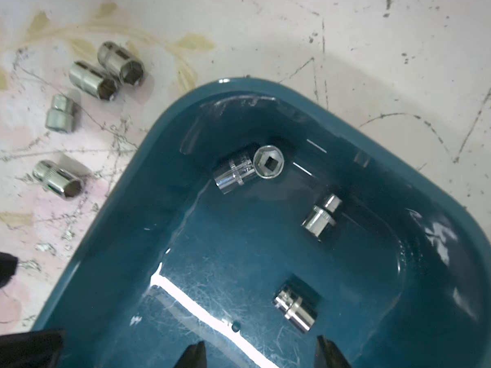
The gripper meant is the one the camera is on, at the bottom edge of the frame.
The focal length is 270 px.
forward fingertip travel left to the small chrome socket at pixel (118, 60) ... 13 centimeters.
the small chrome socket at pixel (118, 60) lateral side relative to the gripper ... Left.
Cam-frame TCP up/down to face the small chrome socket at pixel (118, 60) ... Up.
